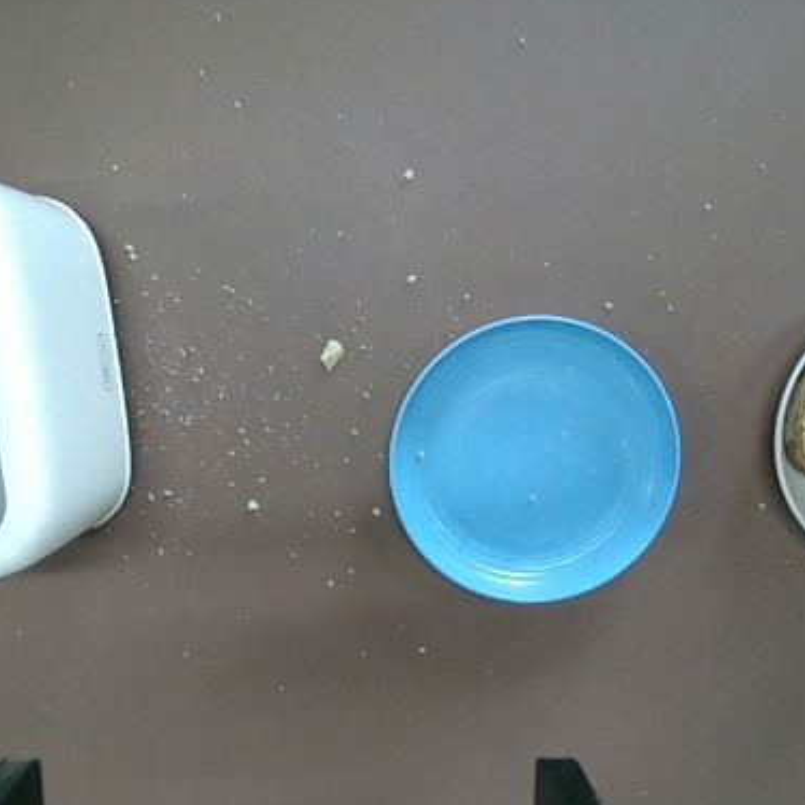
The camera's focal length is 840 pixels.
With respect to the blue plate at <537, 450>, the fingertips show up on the left side of the frame.
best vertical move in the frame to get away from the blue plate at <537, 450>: down
